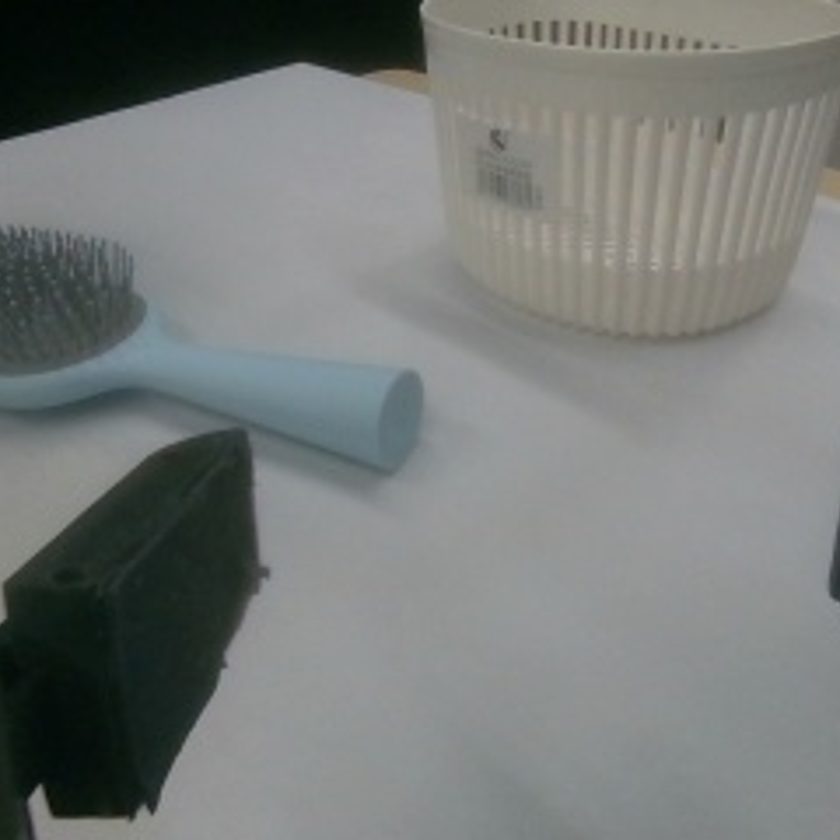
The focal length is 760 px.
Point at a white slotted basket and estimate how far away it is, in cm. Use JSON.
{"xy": [638, 113], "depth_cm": 23.5}
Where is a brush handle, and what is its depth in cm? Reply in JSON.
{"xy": [344, 407], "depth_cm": 22.7}
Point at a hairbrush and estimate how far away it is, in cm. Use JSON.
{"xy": [15, 323], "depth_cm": 26.5}
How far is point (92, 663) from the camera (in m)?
0.064
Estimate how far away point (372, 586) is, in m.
0.202
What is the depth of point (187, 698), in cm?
7.7
